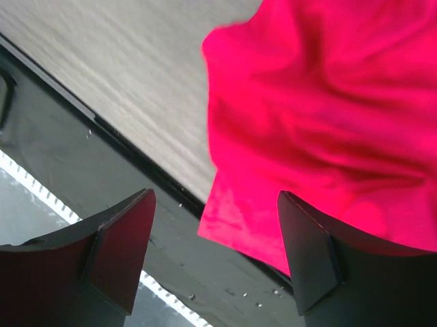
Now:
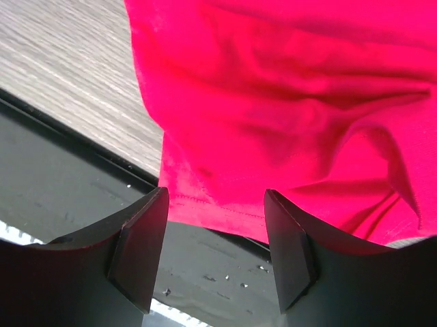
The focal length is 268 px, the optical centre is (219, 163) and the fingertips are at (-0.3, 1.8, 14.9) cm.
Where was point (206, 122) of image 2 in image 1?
[250, 170]
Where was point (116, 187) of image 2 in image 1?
[170, 204]
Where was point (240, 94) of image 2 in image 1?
[278, 155]
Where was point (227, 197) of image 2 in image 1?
[257, 228]
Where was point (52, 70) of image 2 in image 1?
[144, 113]
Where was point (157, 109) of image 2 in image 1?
[215, 155]
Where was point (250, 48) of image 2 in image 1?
[293, 125]
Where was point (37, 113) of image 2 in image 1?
[124, 140]
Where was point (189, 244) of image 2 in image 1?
[219, 260]
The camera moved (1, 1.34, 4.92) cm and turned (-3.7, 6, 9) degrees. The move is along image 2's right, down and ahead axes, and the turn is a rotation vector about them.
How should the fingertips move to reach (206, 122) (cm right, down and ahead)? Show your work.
Match in image 1: (250, 170)
Lens distortion: small
Corrected for the turn = (250, 170) rotated by (3.7, -6, -9) degrees = (221, 150)
Parallax in y = 150 - 122 = 28 px
Pixels from centre = 150 - 163 = -13 px
Depth = (focal length × move down - pixels from centre × move ahead) / parallax = (268 × 1.34 - (-13) × 4.92) / 28 = (359.12 - (-63.96)) / 28 = 423.08 / 28 = 15.1 cm
Right of the camera = (x - centre x) × depth / focal length = (206 - 219) × 15.1 / 268 = -0.7 cm
Down from the camera = (y - centre y) × depth / focal length = (122 - 163) × 15.1 / 268 = -2.3 cm
From the fingertips = (right, down, depth) - fingertips = (-0.7, -2.3, 15.1) - (-0.3, 1.8, 14.9) = (-0.4, -4.1, 0.2) cm
Between the fingers? no
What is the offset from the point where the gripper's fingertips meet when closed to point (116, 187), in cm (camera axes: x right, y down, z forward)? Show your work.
Match in image 1: (170, 204)
Lens distortion: small
Corrected for the turn = (170, 204) rotated by (3.7, -6, -9) degrees = (147, 197)
Parallax in x = 147 - 116 = 31 px
Pixels from centre = 147 - 219 = -72 px
Depth = (focal length × move right - pixels from centre × move ahead) / parallax = (268 × 1 - (-72) × 4.92) / 31 = (268 - (-354.24)) / 31 = 622.24 / 31 = 20.1 cm
Right of the camera = (x - centre x) × depth / focal length = (116 - 219) × 20.1 / 268 = -7.7 cm
Down from the camera = (y - centre y) × depth / focal length = (187 - 163) × 20.1 / 268 = 1.8 cm
From the fingertips = (right, down, depth) - fingertips = (-7.7, 1.8, 20.1) - (-0.3, 1.8, 14.9) = (-7.4, 0.0, 5.2) cm
Between the fingers? no
